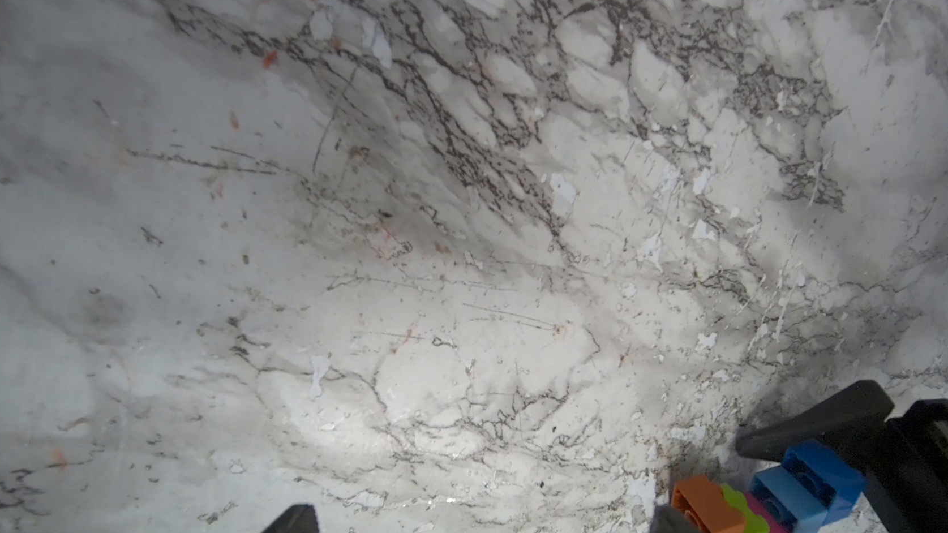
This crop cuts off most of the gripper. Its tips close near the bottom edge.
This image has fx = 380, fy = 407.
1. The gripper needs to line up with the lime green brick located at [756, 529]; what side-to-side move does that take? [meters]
Right by 0.149 m.
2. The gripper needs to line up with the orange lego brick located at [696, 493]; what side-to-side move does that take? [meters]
Right by 0.121 m.
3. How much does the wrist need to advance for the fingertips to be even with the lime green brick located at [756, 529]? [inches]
2.7 in.
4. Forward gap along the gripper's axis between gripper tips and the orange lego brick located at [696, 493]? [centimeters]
8.1 cm.
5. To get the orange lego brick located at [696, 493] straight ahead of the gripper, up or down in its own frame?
Down.
